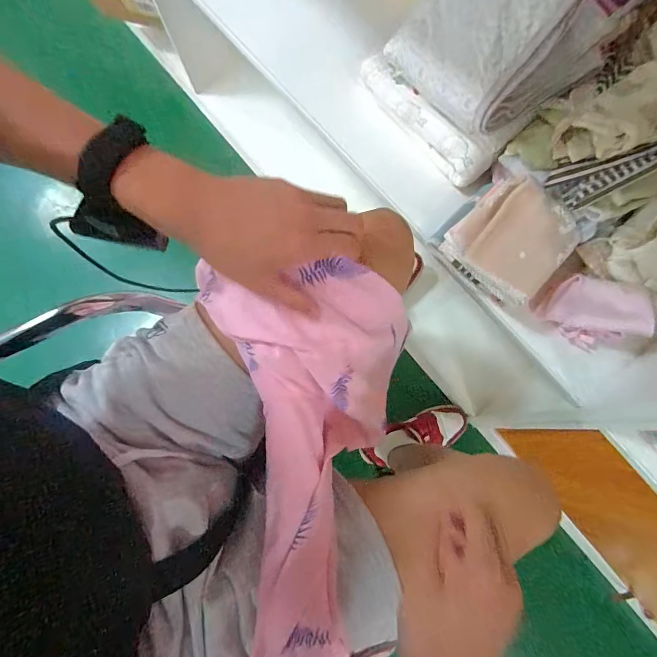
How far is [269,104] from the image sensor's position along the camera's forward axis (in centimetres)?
115.4

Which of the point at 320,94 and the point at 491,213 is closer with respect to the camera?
the point at 491,213

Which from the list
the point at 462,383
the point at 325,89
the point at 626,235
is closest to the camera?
the point at 626,235

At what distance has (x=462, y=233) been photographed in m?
0.478

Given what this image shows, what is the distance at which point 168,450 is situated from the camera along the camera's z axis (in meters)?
0.388

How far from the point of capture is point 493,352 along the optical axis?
2.641 feet

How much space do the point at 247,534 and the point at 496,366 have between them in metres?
0.626

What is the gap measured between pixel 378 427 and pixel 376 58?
1.754ft

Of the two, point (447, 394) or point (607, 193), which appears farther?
point (447, 394)

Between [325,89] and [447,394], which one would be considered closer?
[447,394]

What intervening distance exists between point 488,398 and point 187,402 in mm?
684

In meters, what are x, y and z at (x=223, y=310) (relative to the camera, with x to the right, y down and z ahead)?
(-0.103, -0.017, 0.372)

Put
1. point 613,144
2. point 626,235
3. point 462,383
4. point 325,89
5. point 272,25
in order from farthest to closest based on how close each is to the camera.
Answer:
point 325,89 > point 272,25 > point 462,383 > point 626,235 > point 613,144

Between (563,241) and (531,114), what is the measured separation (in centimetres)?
17.8

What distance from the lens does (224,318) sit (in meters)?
0.371

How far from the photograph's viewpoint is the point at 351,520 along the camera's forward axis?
0.379m

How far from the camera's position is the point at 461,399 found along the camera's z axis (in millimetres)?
895

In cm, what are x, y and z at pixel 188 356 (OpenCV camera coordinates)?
(-14.1, 2.9, 37.8)

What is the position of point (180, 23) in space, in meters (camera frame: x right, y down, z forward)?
(-0.380, -0.779, 0.998)

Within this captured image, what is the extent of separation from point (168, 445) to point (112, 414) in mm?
63

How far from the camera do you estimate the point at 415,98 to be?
1.821 ft

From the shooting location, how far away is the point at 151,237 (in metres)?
0.336

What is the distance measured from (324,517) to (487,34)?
56.4 centimetres
